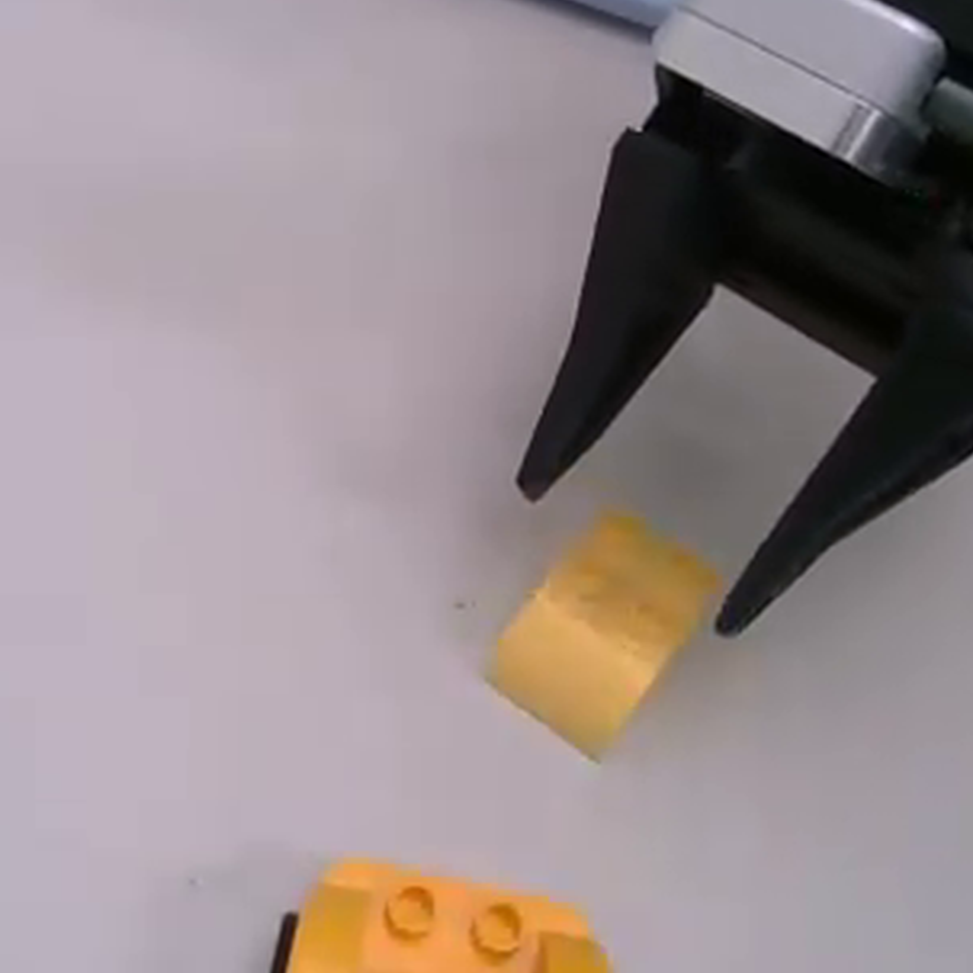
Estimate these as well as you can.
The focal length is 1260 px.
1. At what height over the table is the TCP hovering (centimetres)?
16
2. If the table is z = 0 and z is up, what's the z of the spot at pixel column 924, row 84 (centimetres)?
15
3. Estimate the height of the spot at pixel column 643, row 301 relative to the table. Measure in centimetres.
8
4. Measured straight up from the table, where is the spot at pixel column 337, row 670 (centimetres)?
0
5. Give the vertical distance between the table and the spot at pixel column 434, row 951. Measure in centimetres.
2
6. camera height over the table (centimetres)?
25
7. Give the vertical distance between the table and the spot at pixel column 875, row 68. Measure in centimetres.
15
